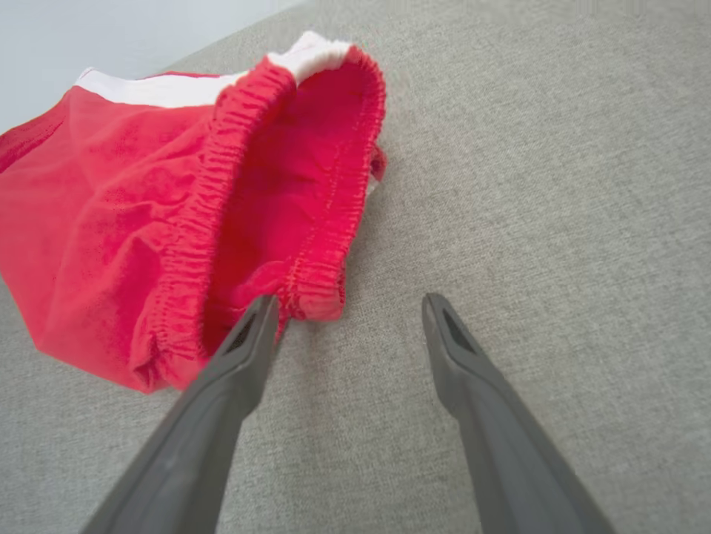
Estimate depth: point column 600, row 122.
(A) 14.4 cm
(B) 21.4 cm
(A) 14.4 cm

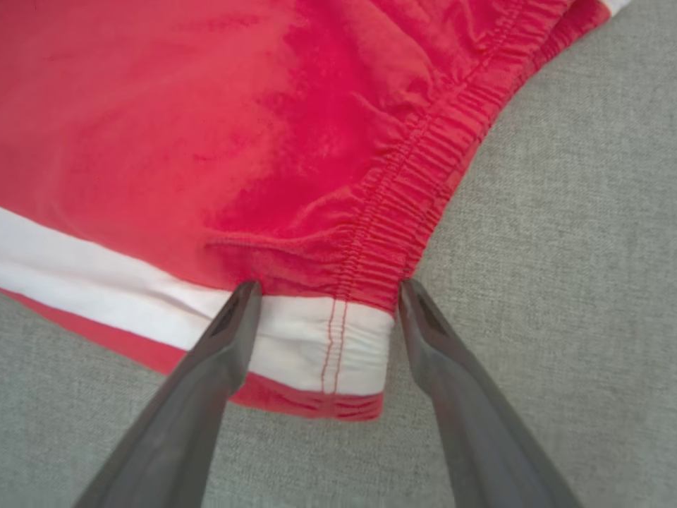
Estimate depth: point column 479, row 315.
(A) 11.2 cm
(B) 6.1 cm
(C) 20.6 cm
(A) 11.2 cm

